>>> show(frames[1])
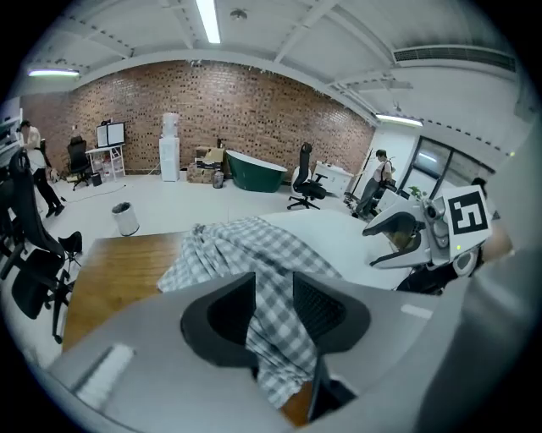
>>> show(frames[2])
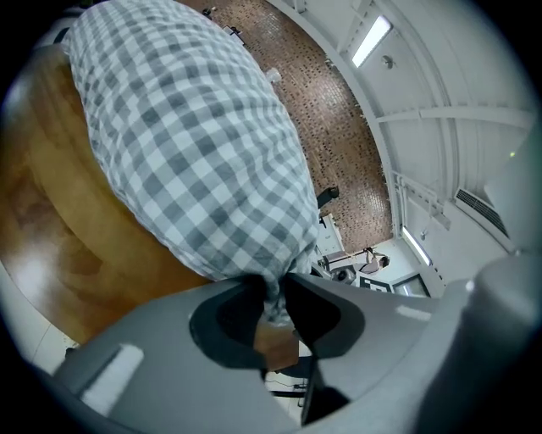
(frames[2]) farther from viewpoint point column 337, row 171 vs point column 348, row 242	Point column 348, row 242
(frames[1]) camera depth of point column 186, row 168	2.32 metres
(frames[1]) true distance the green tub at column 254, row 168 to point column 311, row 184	1.10 metres
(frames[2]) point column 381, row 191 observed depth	2.85 metres
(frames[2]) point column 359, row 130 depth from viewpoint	2.27 metres
